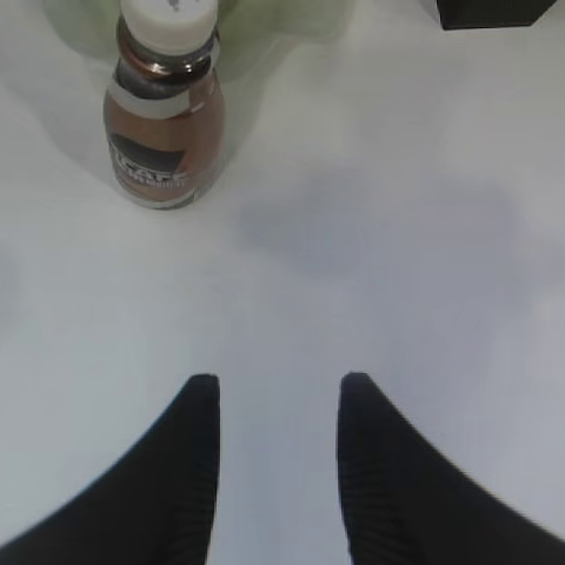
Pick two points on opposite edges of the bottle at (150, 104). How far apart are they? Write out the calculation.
Physical size: about 5.3 cm
Edge pixels: (104, 104), (224, 104)
Apparent size = 224 - 104 = 120 px
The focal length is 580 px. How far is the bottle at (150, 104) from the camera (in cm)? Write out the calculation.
Distance from the camera = focal length * physical size / apparent size = 580 * 5.3 / 120 = 25.6 cm
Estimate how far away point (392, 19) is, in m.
0.403
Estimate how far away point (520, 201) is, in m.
0.391
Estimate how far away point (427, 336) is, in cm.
35.9
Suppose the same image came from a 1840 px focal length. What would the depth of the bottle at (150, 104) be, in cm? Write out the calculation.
Distance from the camera = focal length * physical size / apparent size = 1840 * 5.3 / 120 = 81.3 cm
